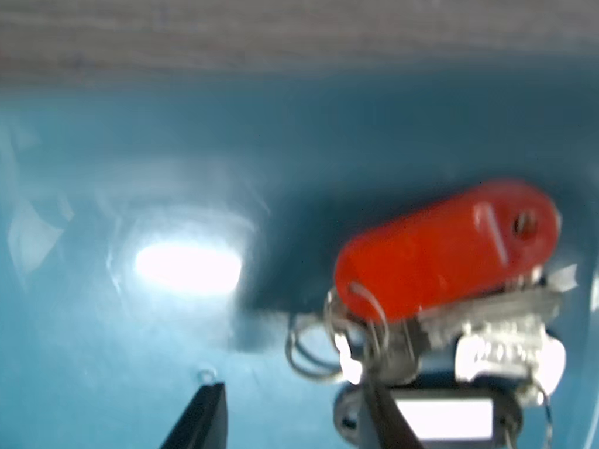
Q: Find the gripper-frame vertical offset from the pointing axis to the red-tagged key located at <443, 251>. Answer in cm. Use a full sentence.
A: The gripper's vertical error to the red-tagged key located at <443, 251>, expressed in its own frame, is 3.6 cm up.
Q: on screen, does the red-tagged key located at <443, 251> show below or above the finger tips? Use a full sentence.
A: In the image, the red-tagged key located at <443, 251> is above the finger tips.
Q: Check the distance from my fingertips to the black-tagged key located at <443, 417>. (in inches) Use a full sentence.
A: The gap from the gripper tips to the black-tagged key located at <443, 417> is around 1.4 in.
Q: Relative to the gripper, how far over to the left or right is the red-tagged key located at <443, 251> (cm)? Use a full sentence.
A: The left-right offset of the red-tagged key located at <443, 251> with respect to the end effector is 3.0 cm to the right.
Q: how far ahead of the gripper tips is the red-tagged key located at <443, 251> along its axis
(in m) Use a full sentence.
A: The red-tagged key located at <443, 251> lies ahead of the gripper tips, along the gripper axis, by 0.008 m.
